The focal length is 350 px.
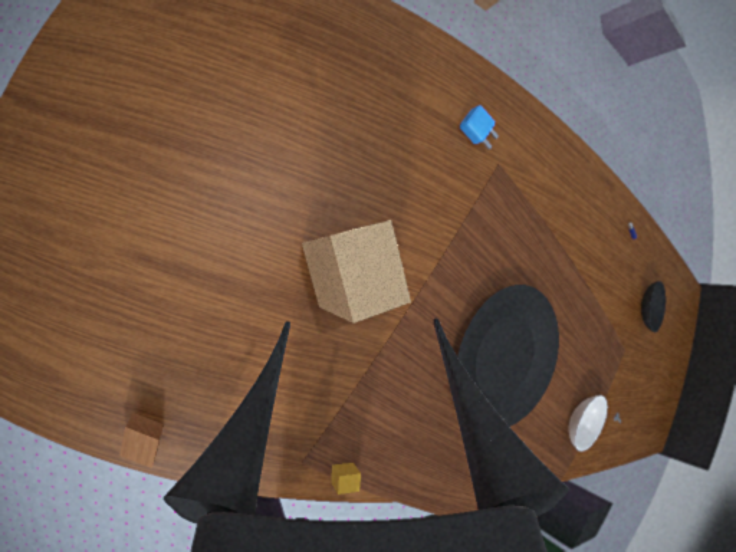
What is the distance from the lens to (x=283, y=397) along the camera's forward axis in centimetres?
32.9

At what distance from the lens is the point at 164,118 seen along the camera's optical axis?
0.272 m

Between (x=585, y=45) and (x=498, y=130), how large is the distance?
213.4 cm

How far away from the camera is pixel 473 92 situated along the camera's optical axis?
40.9 centimetres

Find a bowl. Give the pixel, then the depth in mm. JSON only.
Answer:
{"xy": [588, 421], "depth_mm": 533}

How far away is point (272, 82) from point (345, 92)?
0.080 metres

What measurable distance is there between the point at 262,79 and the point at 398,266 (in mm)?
236

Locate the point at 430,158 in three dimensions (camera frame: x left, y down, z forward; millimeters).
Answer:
(-72, -135, 384)

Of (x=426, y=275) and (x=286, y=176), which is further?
(x=426, y=275)

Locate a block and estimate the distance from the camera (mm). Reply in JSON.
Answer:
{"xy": [345, 477], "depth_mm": 329}

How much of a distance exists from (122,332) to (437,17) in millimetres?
1515

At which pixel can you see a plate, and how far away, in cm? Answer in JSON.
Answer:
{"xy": [512, 350], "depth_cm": 44.0}

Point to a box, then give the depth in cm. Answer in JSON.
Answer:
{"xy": [358, 272], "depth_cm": 25.1}

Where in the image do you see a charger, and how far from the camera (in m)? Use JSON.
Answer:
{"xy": [479, 127], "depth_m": 0.385}

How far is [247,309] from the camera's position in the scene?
31.4 centimetres

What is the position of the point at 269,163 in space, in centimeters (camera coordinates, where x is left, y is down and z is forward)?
(9.4, -10.8, 31.5)

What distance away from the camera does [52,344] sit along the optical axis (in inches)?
9.25

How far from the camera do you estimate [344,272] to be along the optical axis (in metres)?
0.247

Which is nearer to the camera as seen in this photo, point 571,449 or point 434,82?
point 434,82

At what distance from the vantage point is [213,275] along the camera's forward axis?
30.0 centimetres

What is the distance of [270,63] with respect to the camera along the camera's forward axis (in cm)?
30.8

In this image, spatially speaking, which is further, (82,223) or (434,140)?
(434,140)
